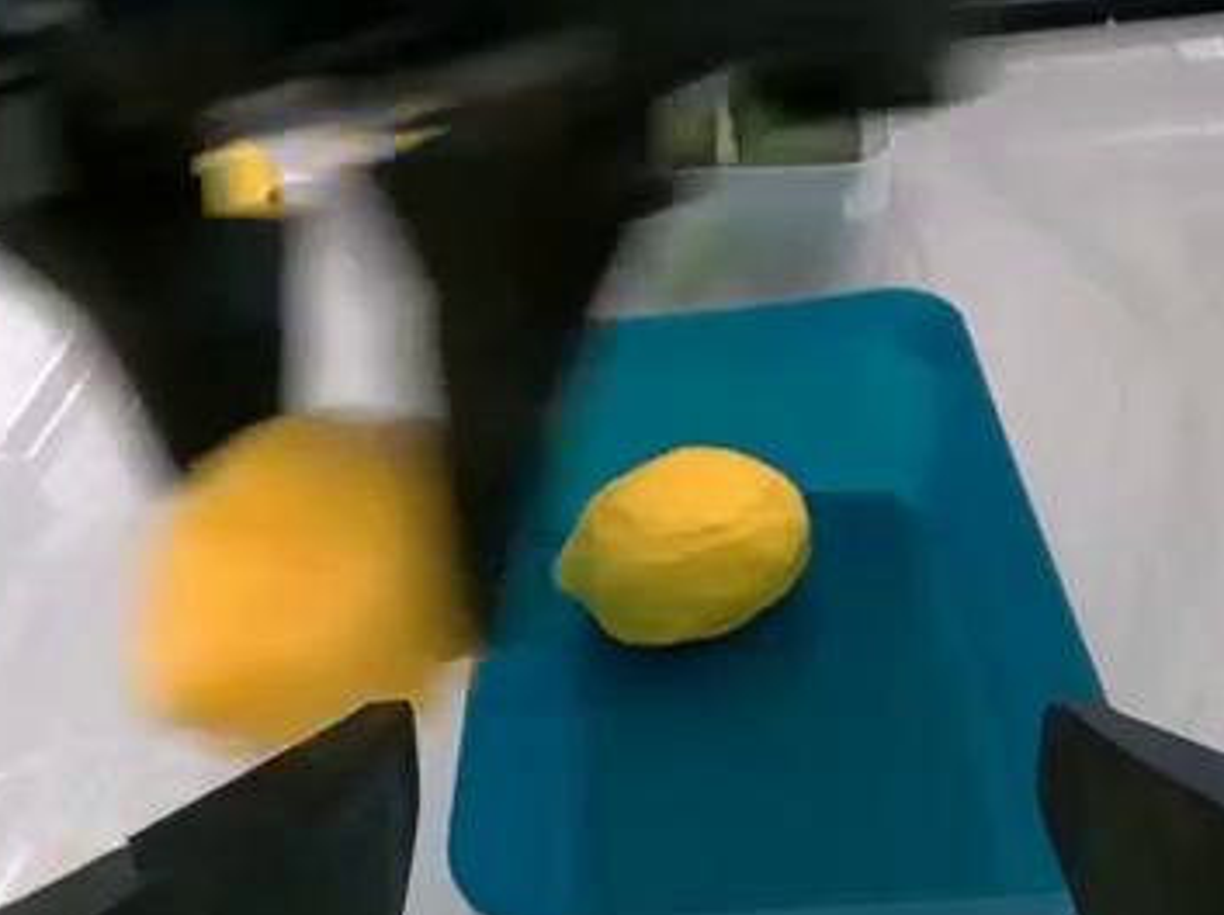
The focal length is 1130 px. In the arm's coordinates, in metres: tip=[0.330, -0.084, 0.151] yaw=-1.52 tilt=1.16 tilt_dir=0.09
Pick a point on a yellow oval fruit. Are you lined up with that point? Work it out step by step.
Yellow oval fruit: at (681, 559)
Spot straight below the gripper: below the image
Gap right in the image ≈ -0.006 m
Gap up in the image ≈ 0.146 m
Image right, in the arm's axes = (cos(yaw), sin(yaw)) = (cos(-1.52), sin(-1.52)) = (0.051, -0.999)
Image up, in the arm's axes = (-sin(yaw), cos(yaw)) = (0.999, 0.051)
Move = gap right × image right + gap up × image up = -0.006 × (0.051, -0.999) + 0.146 × (0.999, 0.051) = (0.146, 0.013) m
Goal = tip + move = (0.330, -0.084) + (0.146, 0.013) = (0.476, -0.071) m
Length of the move = √(0.146² + 0.013²) = 0.147 m
Lined up (within 0.02 m)? 0.147 ≥ 0.02, so no
